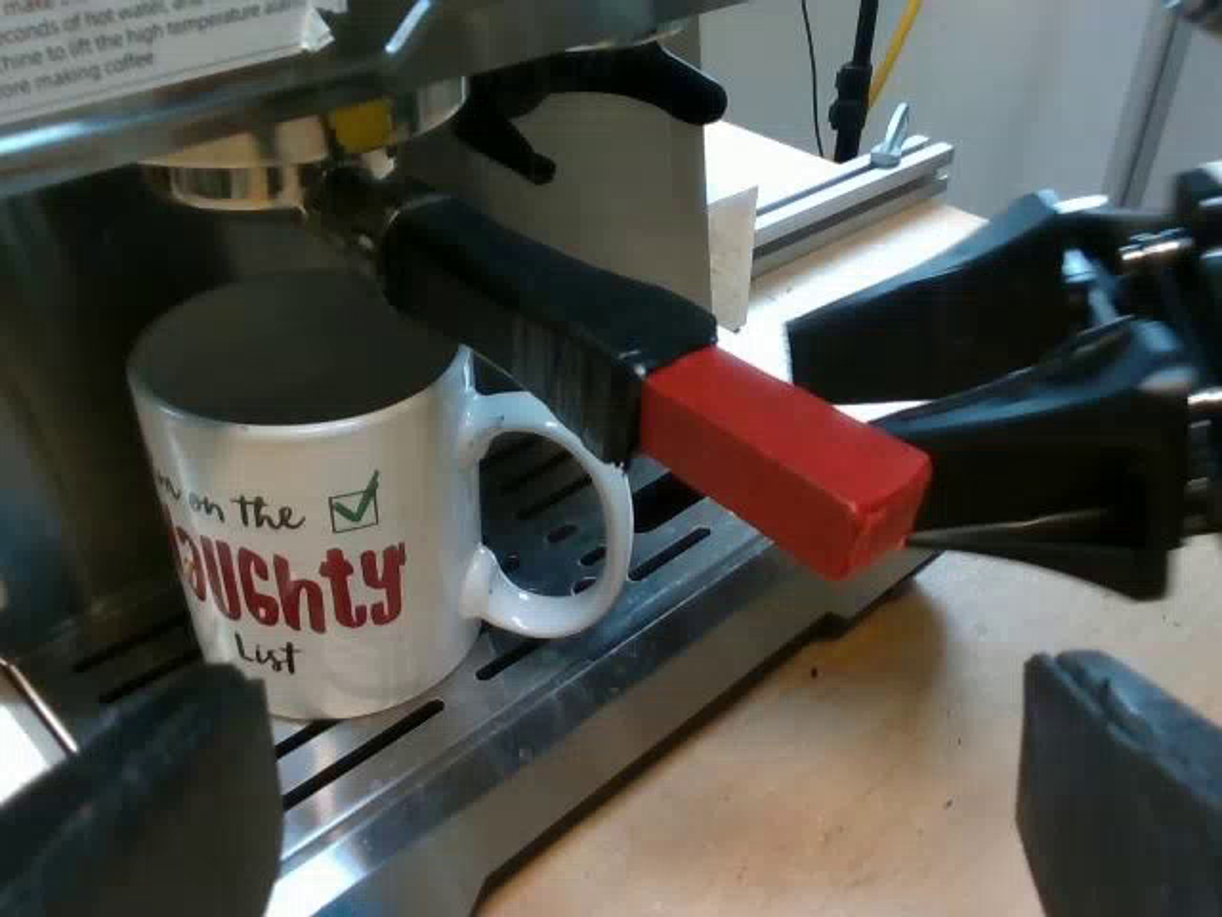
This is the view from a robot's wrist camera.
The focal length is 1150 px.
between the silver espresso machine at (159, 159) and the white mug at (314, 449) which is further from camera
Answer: My answer is the white mug.
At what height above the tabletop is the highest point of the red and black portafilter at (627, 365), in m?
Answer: It reaches 0.199 m.
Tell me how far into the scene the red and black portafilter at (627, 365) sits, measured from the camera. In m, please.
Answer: About 0.194 m.
